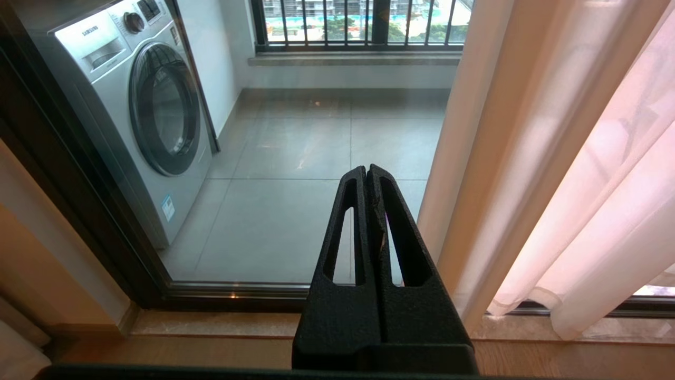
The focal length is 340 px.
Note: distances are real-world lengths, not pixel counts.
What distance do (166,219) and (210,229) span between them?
0.517 feet

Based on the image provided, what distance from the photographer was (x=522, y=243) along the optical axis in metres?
0.61

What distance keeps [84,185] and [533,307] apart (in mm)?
1342

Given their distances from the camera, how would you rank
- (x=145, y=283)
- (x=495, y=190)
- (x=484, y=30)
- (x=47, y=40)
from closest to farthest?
(x=484, y=30)
(x=495, y=190)
(x=47, y=40)
(x=145, y=283)

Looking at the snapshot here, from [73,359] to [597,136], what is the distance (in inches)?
57.11

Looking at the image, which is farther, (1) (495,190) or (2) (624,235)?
(2) (624,235)

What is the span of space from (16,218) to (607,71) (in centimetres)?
108.8

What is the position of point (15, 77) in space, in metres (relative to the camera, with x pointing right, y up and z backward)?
(-0.604, 0.214, -0.621)

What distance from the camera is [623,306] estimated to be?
1.11 m

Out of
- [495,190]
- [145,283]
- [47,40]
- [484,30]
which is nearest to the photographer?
[484,30]

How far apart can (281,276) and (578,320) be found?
92.3cm

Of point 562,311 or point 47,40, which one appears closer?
point 47,40

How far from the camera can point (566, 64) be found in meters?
0.40

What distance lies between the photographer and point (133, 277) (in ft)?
3.29

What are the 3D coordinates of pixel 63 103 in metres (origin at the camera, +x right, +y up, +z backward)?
(-0.603, 0.195, -0.727)

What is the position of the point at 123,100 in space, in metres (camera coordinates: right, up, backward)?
(-0.620, 0.263, -0.958)

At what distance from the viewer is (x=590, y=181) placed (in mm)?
697

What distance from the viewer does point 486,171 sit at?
499 millimetres

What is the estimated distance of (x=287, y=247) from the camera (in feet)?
4.03

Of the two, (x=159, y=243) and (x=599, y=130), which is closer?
(x=599, y=130)

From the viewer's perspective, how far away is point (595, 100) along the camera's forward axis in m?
0.41

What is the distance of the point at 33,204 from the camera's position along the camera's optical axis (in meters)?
0.78

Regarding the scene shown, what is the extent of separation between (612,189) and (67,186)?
1.22 m
